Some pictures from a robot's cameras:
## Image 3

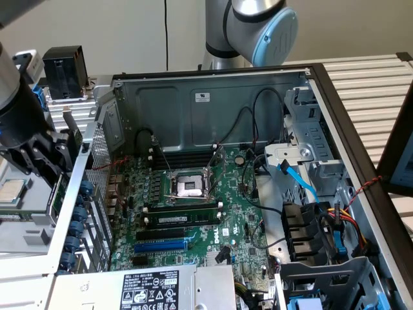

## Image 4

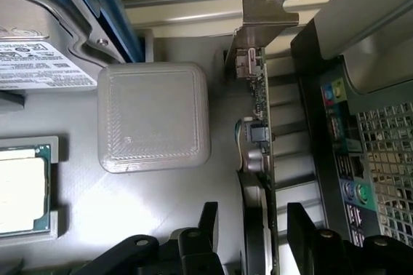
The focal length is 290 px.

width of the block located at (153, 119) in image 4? 28 mm
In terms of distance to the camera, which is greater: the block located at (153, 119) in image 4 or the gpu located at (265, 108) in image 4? The gpu
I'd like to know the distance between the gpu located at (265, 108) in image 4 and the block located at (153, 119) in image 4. 71 mm
